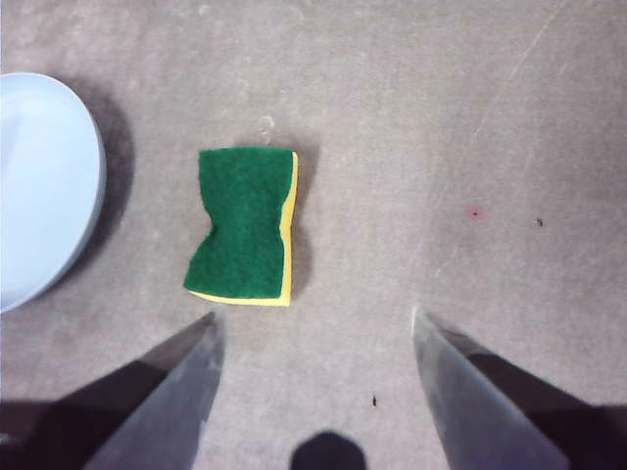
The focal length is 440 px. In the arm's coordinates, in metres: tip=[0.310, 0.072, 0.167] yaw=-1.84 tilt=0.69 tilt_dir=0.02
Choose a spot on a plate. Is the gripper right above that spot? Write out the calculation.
Plate: at (53, 168)
Going straight down, the gripper lands at: (374, 343)
Gap right in the image ≈ -0.259 m
Gap up in the image ≈ 0.138 m
Image right, in the arm's axes = (cos(yaw), sin(yaw)) = (cos(-1.84), sin(-1.84)) = (-0.266, -0.964)
Image up, in the arm's axes = (-sin(yaw), cos(yaw)) = (0.964, -0.266)
Move = gap right × image right + gap up × image up = -0.259 × (-0.266, -0.964) + 0.138 × (0.964, -0.266) = (0.202, 0.213) m
New position = tip + move = (0.310, 0.072) + (0.202, 0.213) = (0.512, 0.285) m
Length of the move = √(0.202² + 0.213²) = 0.294 m
Lined up (within 0.02 m)? 0.294 ≥ 0.02, so no
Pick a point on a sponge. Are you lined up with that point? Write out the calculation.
Sponge: at (240, 264)
Going straight down, the gripper lands at: (374, 343)
Gap right in the image ≈ -0.079 m
Gap up in the image ≈ 0.046 m
Image right, in the arm's axes = (cos(yaw), sin(yaw)) = (cos(-1.84), sin(-1.84)) = (-0.266, -0.964)
Image up, in the arm's axes = (-sin(yaw), cos(yaw)) = (0.964, -0.266)
Move = gap right × image right + gap up × image up = -0.079 × (-0.266, -0.964) + 0.046 × (0.964, -0.266) = (0.065, 0.064) m
New position = tip + move = (0.310, 0.072) + (0.065, 0.064) = (0.375, 0.136) m
Length of the move = √(0.065² + 0.064²) = 0.091 m
Lined up (within 0.02 m)? 0.091 ≥ 0.02, so no
